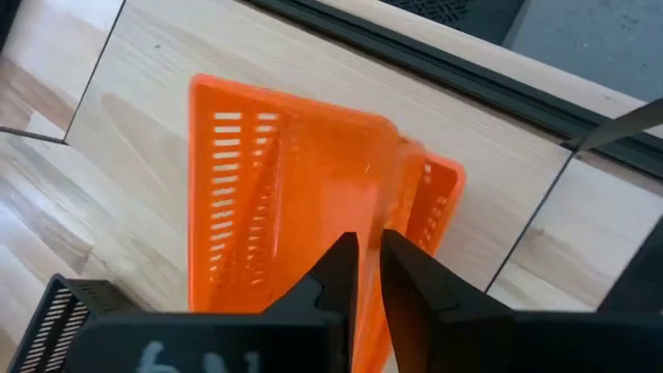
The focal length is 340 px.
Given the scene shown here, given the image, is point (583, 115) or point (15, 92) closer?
point (583, 115)

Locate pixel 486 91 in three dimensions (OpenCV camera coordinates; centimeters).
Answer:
(10.7, -6.9, 23.9)

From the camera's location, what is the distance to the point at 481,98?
0.243m

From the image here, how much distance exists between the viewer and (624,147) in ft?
0.736

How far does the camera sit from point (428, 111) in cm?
23.2

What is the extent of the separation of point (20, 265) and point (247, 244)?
0.429 meters

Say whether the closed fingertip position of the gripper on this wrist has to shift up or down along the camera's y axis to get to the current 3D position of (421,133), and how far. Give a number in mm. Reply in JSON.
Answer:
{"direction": "up", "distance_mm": 56}

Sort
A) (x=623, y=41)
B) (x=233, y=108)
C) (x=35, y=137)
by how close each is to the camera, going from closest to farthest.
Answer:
1. (x=233, y=108)
2. (x=35, y=137)
3. (x=623, y=41)

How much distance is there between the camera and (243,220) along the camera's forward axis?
0.185 m

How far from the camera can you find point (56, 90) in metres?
0.419

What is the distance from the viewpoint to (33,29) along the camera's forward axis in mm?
439

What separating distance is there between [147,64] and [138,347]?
347 mm

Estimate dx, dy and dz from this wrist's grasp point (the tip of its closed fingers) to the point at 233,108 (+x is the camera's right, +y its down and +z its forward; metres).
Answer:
(-0.059, -0.056, 0.048)

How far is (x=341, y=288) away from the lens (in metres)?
0.067

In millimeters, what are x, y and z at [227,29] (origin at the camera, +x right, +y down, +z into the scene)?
(-94, -136, 287)

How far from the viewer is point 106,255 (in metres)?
0.378

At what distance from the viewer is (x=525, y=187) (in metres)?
0.210

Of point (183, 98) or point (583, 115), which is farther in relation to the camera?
point (183, 98)

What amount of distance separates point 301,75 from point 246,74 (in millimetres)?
51

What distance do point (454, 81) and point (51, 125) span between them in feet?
1.574

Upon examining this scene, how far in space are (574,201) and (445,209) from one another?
138 mm

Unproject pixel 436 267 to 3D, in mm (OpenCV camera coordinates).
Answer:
(23, 19, 78)

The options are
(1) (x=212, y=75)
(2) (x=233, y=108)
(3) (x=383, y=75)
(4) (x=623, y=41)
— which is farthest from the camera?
(4) (x=623, y=41)

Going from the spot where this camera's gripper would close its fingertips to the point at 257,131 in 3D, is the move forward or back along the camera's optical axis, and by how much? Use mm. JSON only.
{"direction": "forward", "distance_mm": 62}

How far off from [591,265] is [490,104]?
0.440ft

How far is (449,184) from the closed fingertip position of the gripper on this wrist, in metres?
0.077

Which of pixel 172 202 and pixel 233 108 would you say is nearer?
pixel 233 108
